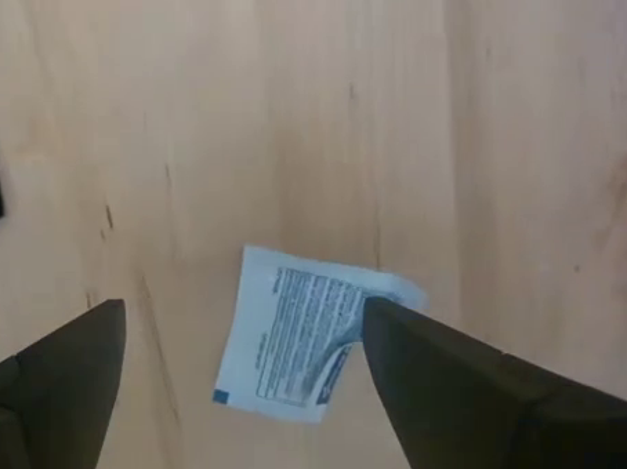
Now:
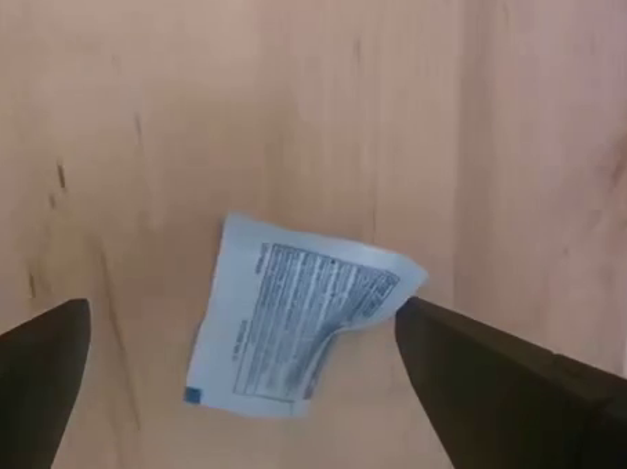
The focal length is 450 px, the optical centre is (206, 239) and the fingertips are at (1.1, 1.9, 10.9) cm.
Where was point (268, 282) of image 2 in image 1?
[284, 301]
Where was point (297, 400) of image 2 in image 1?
[311, 404]
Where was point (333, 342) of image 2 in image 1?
[345, 355]
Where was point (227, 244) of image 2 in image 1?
[246, 269]
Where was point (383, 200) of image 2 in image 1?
[386, 227]
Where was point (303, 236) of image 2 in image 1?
[312, 263]
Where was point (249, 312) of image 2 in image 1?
[268, 326]
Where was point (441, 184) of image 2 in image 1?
[441, 209]
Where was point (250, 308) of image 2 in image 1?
[269, 323]
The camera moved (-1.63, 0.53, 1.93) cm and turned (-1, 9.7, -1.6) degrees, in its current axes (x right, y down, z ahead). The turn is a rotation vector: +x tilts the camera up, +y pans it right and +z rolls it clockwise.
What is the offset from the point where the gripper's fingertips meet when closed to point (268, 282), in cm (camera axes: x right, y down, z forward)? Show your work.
Same point in image 1: (284, 301)
Lens distortion: small
With the camera's turn undone = (284, 301) rotated by (1, -9.7, 1.6) degrees = (205, 293)
Shift in x = 205 - 268 = -63 px
Pixels from centre = 205 - 206 = -1 px
Depth = (focal length * move right - pixels from centre * move ahead) / shift = (450 * (-1.63) - (-1) * 1.93) / (-63) = (-733.5 - (-1.93)) / (-63) = -731.57 / (-63) = 11.6 cm
Right of the camera = (x - centre x) * depth / focal length = (268 - 206) * 11.6 / 450 = 1.6 cm
Down from the camera = (y - centre y) * depth / focal length = (282 - 239) * 11.6 / 450 = 1.1 cm
From the fingertips = (right, down, depth) - fingertips = (1.6, 1.1, 11.6) - (1.1, 1.9, 10.9) = (0.5, -0.8, 0.7) cm
Between the fingers? maybe
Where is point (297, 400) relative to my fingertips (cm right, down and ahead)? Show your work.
Same point in image 1: (311, 404)
Lens distortion: small
With the camera's turn undone = (311, 404) rotated by (1, -9.7, 1.6) degrees = (228, 393)
Shift in x = 228 - 297 = -69 px
Pixels from centre = 228 - 206 = 22 px
Depth = (focal length * move right - pixels from centre * move ahead) / shift = (450 * (-1.63) - 22 * 1.93) / (-69) = (-733.5 - 42.46) / (-69) = -775.96 / (-69) = 11.2 cm
Right of the camera = (x - centre x) * depth / focal length = (297 - 206) * 11.2 / 450 = 2.3 cm
Down from the camera = (y - centre y) * depth / focal length = (400 - 239) * 11.2 / 450 = 4.0 cm
From the fingertips = (right, down, depth) - fingertips = (2.3, 4.0, 11.2) - (1.1, 1.9, 10.9) = (1.2, 2.1, 0.3) cm
Between the fingers? no
